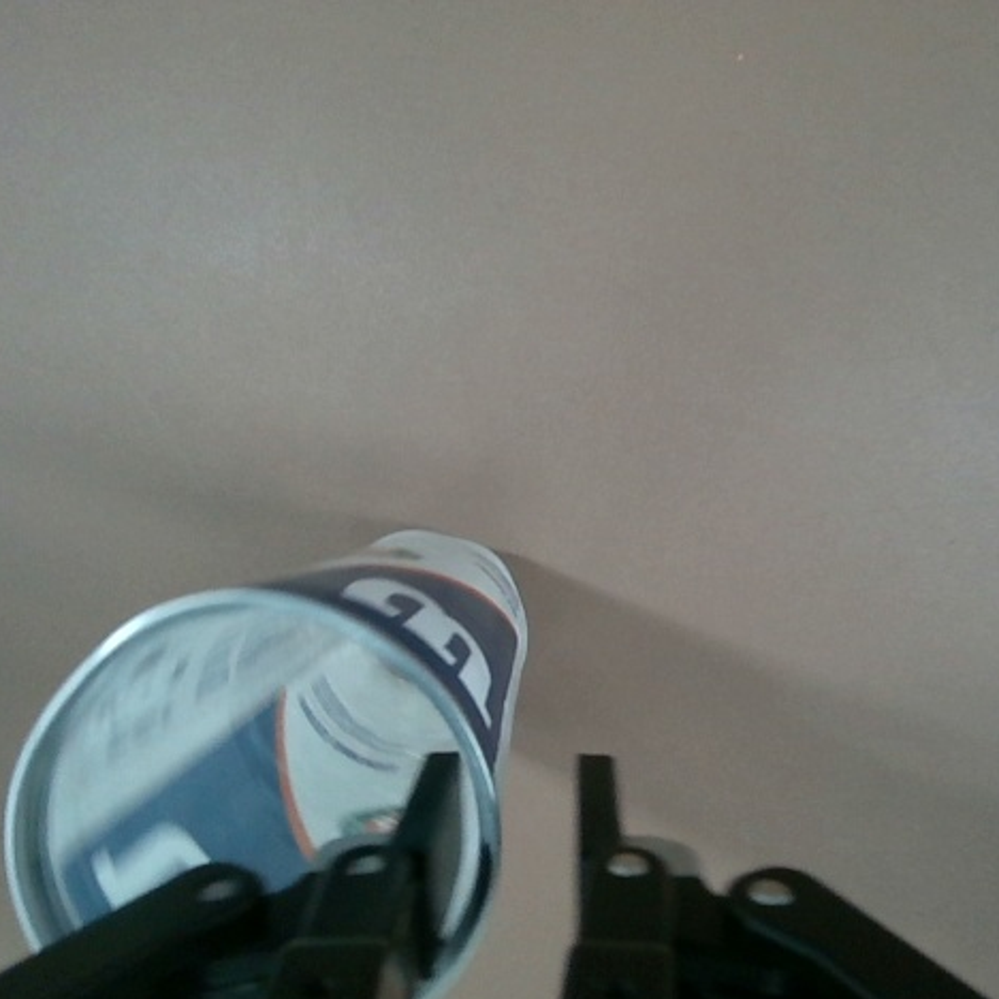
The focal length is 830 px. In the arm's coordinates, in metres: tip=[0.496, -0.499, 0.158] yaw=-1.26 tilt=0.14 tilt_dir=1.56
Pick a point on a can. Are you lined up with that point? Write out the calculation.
Can: at (250, 726)
Going straight down, the gripper lands at: (516, 834)
Error right in the image ≈ -0.072 m
Error up in the image ≈ 0.012 m
Image right, in the arm's axes = (cos(yaw), sin(yaw)) = (cos(-1.26), sin(-1.26)) = (0.306, -0.952)
Image up, in the arm's axes = (-sin(yaw), cos(yaw)) = (0.952, 0.306)
Move = error right × image right + error up × image up = -0.072 × (0.306, -0.952) + 0.012 × (0.952, 0.306) = (-0.011, 0.072) m
Goal = tip + move = (0.496, -0.499) + (-0.011, 0.072) = (0.485, -0.427) m
Length of the move = √((-0.011)² + 0.072²) = 0.073 m
Lined up (within 0.02 m)? 0.073 ≥ 0.02, so no
